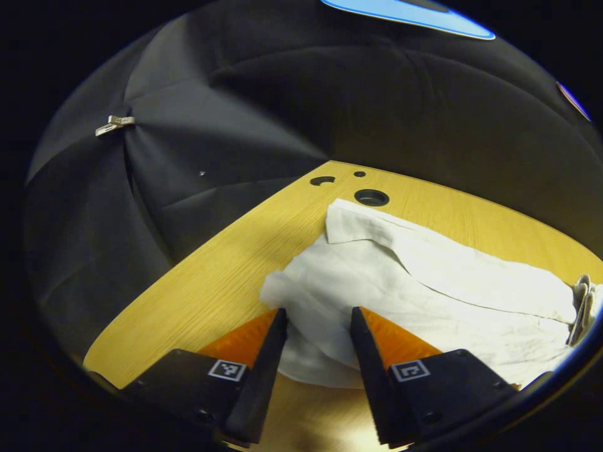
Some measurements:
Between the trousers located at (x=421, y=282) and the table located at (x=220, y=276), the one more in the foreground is the trousers.
